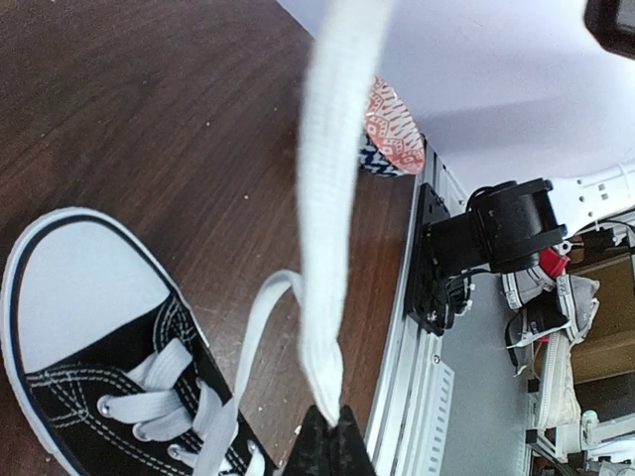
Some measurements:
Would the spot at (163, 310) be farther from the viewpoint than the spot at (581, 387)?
No.
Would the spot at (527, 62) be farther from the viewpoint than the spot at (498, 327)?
No.
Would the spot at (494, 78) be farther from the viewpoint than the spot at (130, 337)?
Yes.
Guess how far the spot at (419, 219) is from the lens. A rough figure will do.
39 cm.
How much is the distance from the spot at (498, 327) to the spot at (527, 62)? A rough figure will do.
42 cm.
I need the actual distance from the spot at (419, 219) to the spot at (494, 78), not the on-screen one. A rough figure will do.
25 cm.
